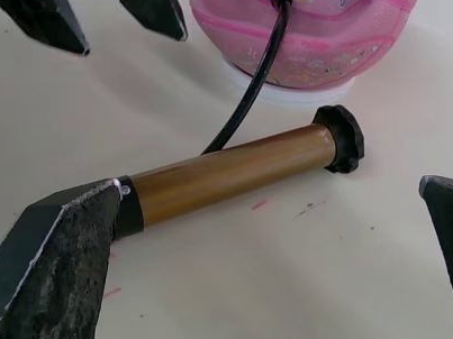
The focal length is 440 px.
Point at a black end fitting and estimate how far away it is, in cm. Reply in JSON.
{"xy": [335, 117], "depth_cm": 27.7}
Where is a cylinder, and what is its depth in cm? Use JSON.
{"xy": [173, 190], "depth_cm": 22.9}
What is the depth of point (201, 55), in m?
0.39
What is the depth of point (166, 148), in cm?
30.2
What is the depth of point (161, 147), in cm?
30.3
